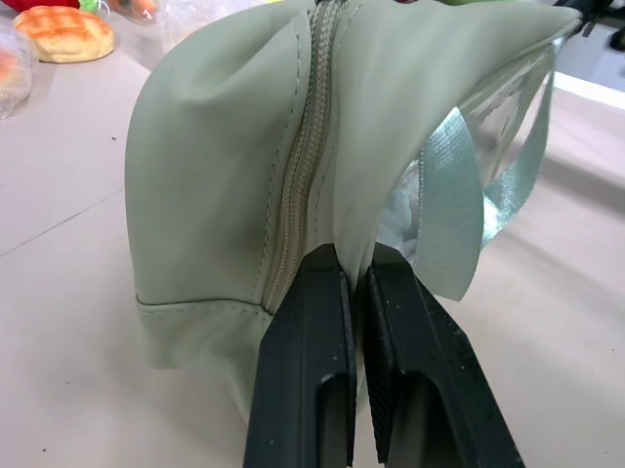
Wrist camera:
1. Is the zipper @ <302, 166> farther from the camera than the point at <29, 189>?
No
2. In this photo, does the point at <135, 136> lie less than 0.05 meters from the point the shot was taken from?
No
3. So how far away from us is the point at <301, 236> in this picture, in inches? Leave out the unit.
4.3
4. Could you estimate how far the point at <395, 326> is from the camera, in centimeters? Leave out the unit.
6.5
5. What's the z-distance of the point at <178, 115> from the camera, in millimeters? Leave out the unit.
96
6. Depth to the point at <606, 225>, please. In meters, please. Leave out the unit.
0.326
